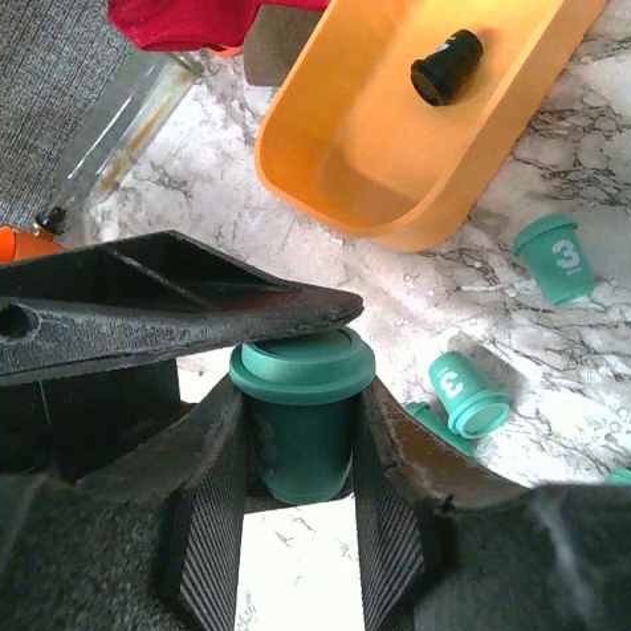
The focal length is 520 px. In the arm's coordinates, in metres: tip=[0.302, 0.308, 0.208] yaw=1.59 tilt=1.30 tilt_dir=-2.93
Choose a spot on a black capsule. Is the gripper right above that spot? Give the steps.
Black capsule: at (438, 76)
Where the gripper would land: (290, 384)
Error right in the image ≈ 0.005 m
Error up in the image ≈ 0.234 m
Image right, in the arm's axes = (cos(yaw), sin(yaw)) = (cos(1.59), sin(1.59)) = (-0.019, 1.000)
Image up, in the arm's axes = (-sin(yaw), cos(yaw)) = (-1.000, -0.019)
Move = error right * image right + error up * image up = 0.005 * (-0.019, 1.000) + 0.234 * (-1.000, -0.019) = (-0.234, 0.001) m
Target = tip + move = (0.302, 0.308) + (-0.234, 0.001) = (0.068, 0.309) m
Distance to move = sqrt((-0.234)^2 + 0.001^2) = 0.234 m
Lined up (within 0.02 m)? 0.234 >= 0.02, so no
